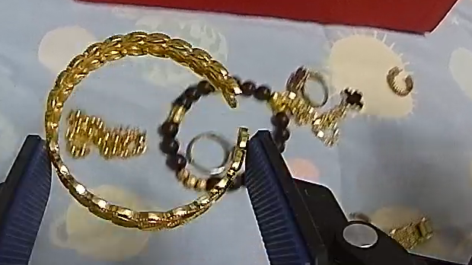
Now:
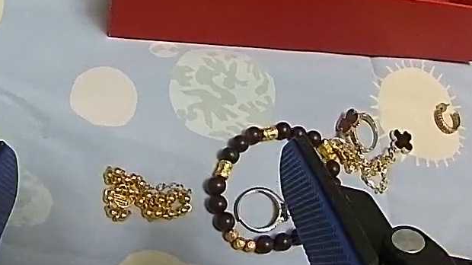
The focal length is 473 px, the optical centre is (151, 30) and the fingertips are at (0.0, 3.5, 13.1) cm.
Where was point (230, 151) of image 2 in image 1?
[183, 99]
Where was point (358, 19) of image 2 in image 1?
out of view
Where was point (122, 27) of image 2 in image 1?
out of view
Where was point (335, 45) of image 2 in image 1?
[288, 11]
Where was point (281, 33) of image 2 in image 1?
out of view
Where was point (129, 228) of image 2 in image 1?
[88, 165]
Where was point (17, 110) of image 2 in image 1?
out of view
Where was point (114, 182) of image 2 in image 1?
[75, 124]
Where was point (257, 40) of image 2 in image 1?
[213, 4]
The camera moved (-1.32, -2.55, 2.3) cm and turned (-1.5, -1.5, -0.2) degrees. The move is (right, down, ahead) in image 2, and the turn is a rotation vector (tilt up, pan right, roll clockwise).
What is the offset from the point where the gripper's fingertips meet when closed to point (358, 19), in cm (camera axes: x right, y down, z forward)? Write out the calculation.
Match in image 1: out of view, so can't triangulate
Depth: about 22.1 cm
Right of the camera: about 10.4 cm
Down from the camera: about -0.5 cm
From the fingertips = (right, down, depth) - fingertips = (10.4, -0.5, 22.1) - (0.0, 3.5, 13.1) = (10.4, -4.0, 9.0) cm
If I closed now, would that point be between the fingertips? no
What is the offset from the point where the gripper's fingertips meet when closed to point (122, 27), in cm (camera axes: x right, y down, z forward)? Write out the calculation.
Match in image 1: out of view, so can't triangulate
Depth: about 22.2 cm
Right of the camera = (x - centre x) * depth / focal length = (122 - 151) * 22.2 / 473 = -1.4 cm
Down from the camera = (y - centre y) * depth / focal length = (27 - 30) * 22.2 / 473 = -0.1 cm
From the fingertips = (right, down, depth) - fingertips = (-1.4, -0.1, 22.2) - (0.0, 3.5, 13.1) = (-1.4, -3.6, 9.1) cm
If I closed now, would that point be between the fingertips? no
